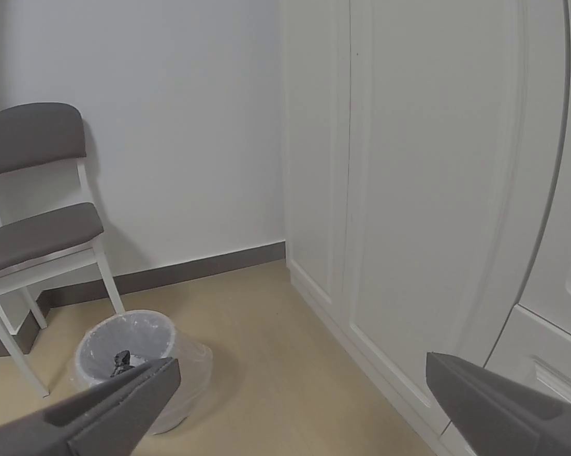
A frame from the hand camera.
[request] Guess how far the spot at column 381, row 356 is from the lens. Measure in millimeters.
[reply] About 574 millimeters.
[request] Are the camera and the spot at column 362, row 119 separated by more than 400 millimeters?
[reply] Yes
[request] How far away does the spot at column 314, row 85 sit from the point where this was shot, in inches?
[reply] Depth: 24.9 inches.
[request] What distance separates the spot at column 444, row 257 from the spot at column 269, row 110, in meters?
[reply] I'd say 0.911 meters.
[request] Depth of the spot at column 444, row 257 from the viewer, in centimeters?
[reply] Roughly 37.4 centimeters from the viewpoint.
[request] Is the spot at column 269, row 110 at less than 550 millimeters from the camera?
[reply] No
